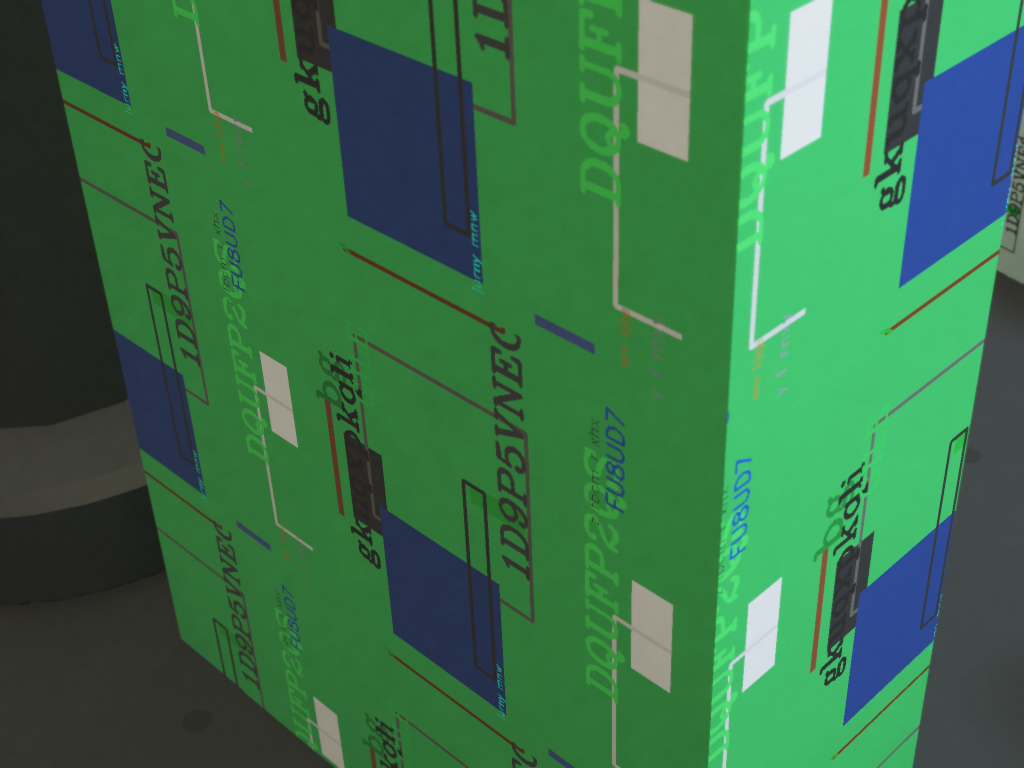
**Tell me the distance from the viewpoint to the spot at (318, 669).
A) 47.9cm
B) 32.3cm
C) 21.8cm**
B) 32.3cm

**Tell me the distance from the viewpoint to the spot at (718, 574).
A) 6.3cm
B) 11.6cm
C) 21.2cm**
C) 21.2cm

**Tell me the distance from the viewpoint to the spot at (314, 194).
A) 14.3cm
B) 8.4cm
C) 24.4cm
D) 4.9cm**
C) 24.4cm

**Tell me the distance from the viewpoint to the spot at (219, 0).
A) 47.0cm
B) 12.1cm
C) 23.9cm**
C) 23.9cm

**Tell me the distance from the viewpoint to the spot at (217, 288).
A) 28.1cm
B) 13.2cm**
A) 28.1cm

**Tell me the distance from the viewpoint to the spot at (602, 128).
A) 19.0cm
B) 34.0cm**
A) 19.0cm

